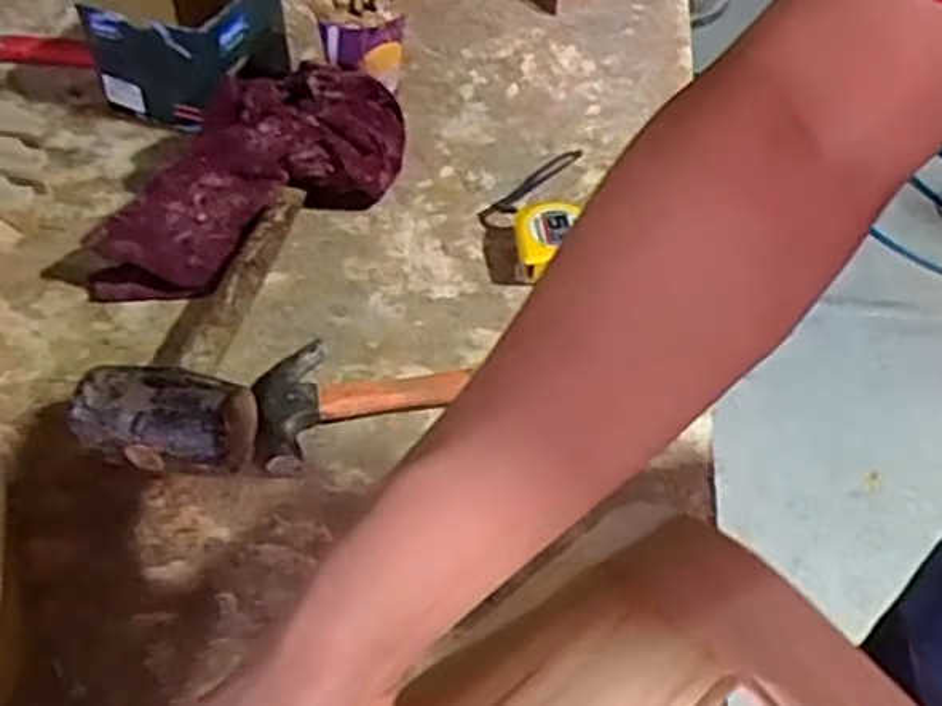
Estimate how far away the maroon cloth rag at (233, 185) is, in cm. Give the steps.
Endpoints: (88, 279), (403, 115)
Real span ≈ 29.0 cm
Span in the image = sqrt((403 - 88)^2 + (279 - 115)^2) = 355 px
Focal length ≈ 930 px
Distance = focal length * real span / span in the image = 930 * 29.0 / 355 = 76.0 cm
